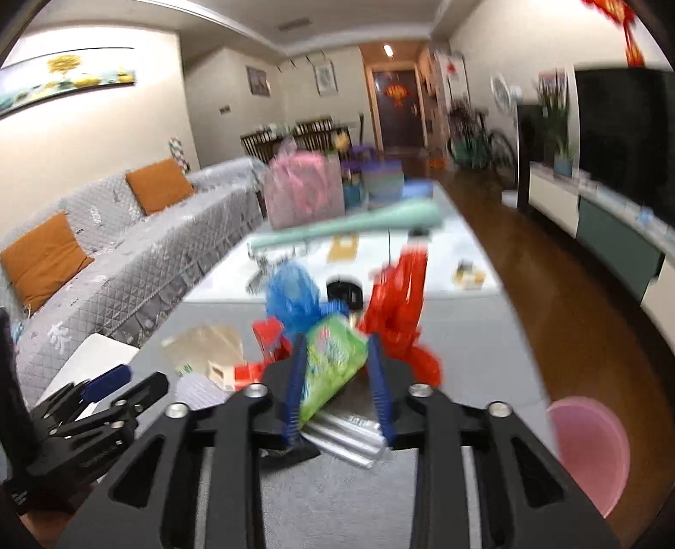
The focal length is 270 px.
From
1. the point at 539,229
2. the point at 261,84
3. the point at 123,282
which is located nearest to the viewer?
the point at 123,282

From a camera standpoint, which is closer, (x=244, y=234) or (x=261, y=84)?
(x=244, y=234)

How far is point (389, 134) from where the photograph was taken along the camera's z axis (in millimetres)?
5350

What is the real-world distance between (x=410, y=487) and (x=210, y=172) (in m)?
2.165

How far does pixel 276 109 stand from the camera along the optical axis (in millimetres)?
4025

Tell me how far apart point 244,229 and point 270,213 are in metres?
1.062

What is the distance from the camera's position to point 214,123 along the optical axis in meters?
2.858

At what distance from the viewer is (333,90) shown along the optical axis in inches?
158.39

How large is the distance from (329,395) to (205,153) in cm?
376.5

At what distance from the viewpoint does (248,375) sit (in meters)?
0.262

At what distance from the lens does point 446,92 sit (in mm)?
2994

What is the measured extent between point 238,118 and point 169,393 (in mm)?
3646

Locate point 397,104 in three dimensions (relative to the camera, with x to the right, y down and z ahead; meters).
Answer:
(1.348, -3.809, 4.952)

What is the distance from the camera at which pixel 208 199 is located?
148.4 centimetres

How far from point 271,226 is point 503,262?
44.46 inches

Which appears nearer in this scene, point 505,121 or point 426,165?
point 505,121

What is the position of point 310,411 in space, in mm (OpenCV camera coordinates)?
(-24, 123, 214)

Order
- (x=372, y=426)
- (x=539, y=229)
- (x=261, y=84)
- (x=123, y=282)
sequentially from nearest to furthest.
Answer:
(x=372, y=426)
(x=123, y=282)
(x=539, y=229)
(x=261, y=84)

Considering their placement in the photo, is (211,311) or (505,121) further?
(505,121)

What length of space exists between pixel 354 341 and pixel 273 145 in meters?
3.882

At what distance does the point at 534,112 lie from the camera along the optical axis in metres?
1.153

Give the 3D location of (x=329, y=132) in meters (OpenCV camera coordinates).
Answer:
(-0.105, -1.895, 3.195)

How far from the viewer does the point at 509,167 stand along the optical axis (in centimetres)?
201.3
